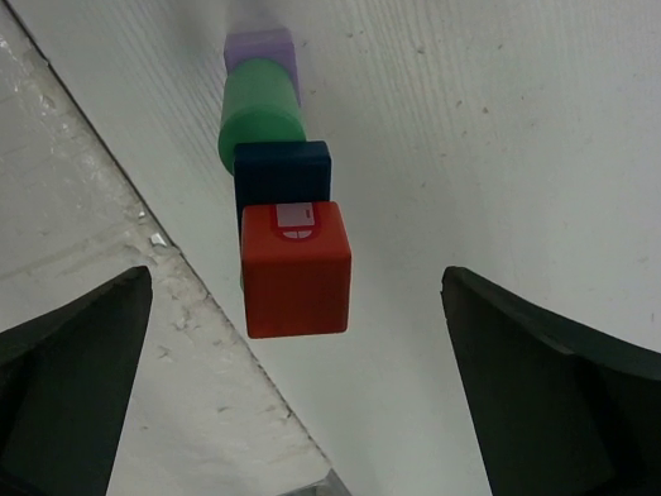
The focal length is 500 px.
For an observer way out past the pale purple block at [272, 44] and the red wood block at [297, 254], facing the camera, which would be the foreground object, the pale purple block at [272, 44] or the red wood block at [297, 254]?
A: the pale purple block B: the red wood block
A: the pale purple block
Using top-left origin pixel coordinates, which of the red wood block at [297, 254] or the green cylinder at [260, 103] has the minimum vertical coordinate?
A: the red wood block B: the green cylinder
B: the green cylinder
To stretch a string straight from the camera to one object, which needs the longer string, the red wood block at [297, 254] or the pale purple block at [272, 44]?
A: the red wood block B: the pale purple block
B: the pale purple block
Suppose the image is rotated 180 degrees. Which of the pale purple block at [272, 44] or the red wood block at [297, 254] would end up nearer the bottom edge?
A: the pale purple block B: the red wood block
A: the pale purple block
